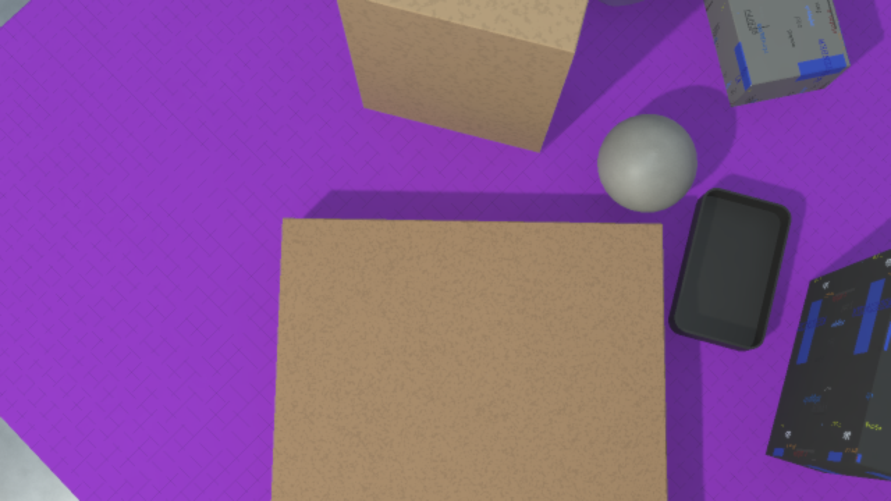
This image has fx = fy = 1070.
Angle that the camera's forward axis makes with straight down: 9°
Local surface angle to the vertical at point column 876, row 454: 90°
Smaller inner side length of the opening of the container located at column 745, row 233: 5.9 cm
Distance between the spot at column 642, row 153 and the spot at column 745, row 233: 11.2 cm
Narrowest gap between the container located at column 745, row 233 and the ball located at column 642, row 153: 1.4 cm
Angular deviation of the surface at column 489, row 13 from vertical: 90°
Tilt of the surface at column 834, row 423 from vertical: 0°
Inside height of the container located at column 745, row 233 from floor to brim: 1.9 cm
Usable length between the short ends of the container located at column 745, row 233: 10.0 cm
